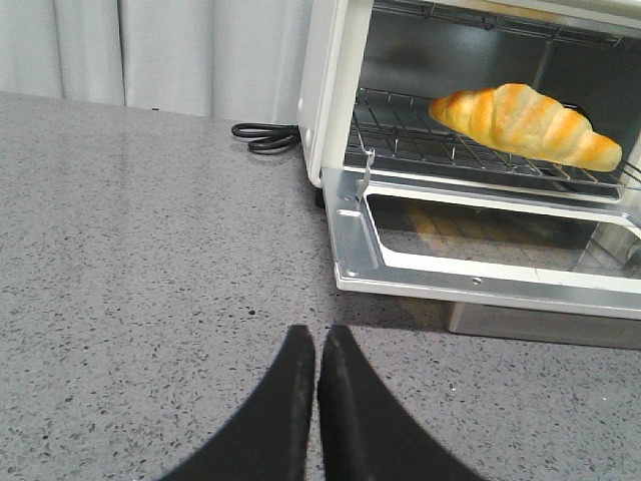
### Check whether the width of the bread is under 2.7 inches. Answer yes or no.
yes

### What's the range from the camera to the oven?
17.1 inches

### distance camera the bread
15.3 inches

